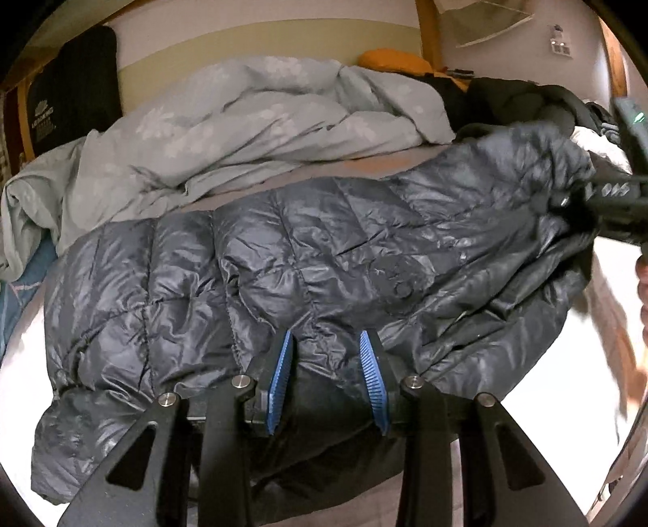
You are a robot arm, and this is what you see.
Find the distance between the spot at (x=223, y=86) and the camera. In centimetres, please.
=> 44.1 centimetres
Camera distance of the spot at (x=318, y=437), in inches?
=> 3.6 inches
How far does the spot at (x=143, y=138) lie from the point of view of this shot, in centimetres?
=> 40.8 centimetres
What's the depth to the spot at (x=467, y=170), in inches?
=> 6.8 inches
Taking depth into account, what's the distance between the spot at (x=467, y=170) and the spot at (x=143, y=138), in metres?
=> 0.630 metres
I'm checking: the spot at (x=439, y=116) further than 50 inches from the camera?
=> No
